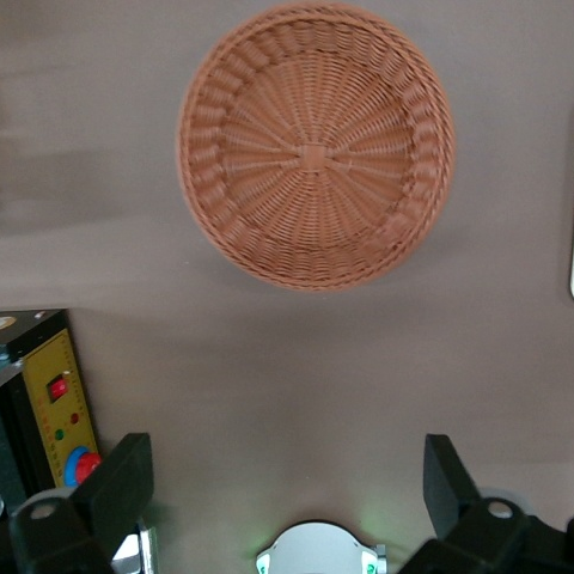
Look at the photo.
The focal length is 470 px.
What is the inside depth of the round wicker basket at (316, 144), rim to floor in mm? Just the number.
47
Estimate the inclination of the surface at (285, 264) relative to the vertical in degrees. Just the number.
33
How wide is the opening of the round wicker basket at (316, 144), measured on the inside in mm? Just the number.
275
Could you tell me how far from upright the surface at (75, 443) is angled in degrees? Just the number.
3
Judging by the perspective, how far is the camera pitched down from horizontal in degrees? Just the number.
71
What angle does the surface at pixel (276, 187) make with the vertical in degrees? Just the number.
89
